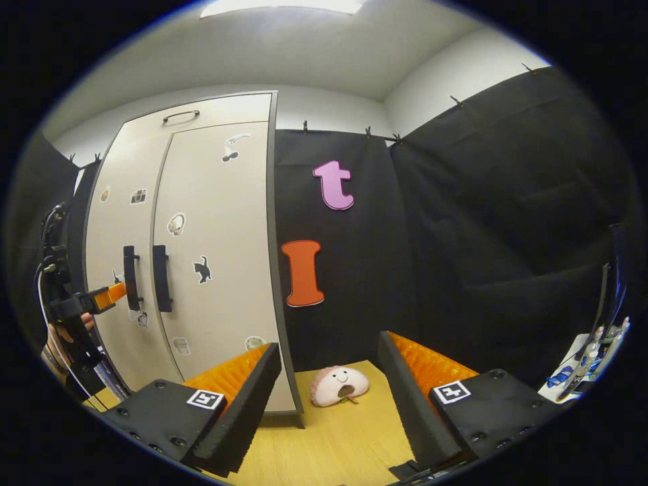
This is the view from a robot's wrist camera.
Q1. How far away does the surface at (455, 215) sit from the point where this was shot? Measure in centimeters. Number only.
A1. 86.4

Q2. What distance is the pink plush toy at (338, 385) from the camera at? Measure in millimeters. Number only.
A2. 668

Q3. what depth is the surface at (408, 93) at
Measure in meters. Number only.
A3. 1.545

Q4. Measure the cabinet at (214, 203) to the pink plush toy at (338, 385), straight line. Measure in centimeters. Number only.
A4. 82.5

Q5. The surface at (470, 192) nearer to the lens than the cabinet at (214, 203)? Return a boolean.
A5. False

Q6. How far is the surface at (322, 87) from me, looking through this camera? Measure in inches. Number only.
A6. 68.2

